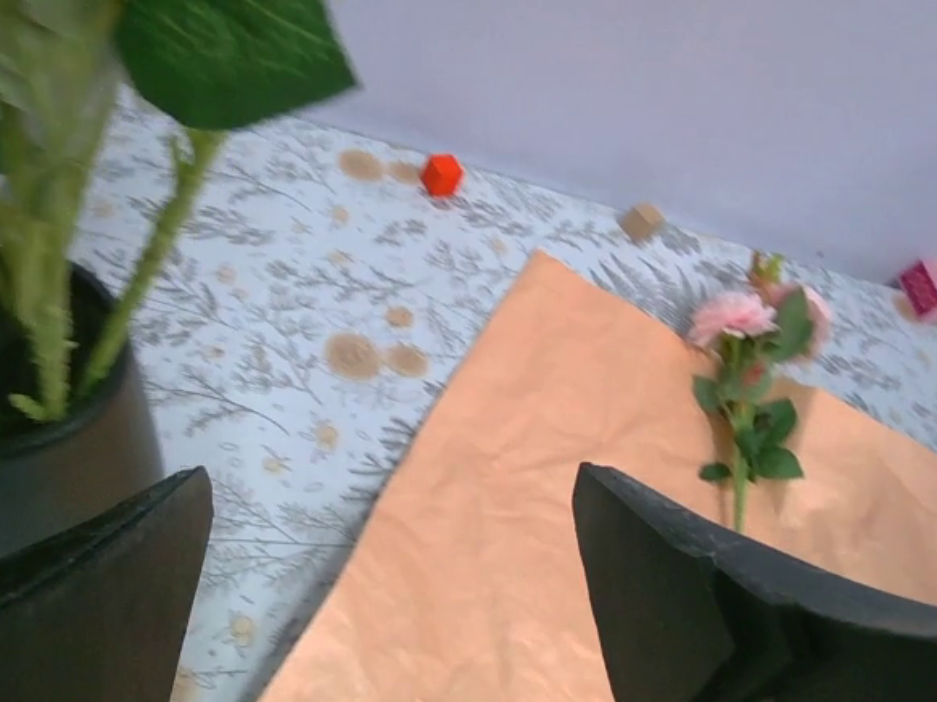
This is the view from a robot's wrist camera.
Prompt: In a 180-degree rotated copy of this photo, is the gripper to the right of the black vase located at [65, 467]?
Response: no

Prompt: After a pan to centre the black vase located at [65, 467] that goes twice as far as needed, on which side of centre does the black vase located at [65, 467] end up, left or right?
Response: right

